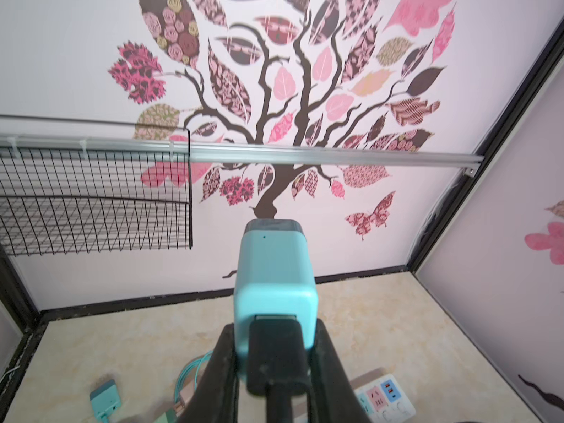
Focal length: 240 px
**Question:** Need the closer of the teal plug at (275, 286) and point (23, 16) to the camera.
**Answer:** teal plug at (275, 286)

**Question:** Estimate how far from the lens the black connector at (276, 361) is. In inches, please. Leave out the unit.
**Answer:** 2.6

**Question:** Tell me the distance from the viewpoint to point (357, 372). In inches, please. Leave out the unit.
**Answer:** 24.1

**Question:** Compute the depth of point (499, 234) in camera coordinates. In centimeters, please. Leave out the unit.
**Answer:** 73.1

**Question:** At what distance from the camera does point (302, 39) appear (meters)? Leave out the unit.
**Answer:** 0.425

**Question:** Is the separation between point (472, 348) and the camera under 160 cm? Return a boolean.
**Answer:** True

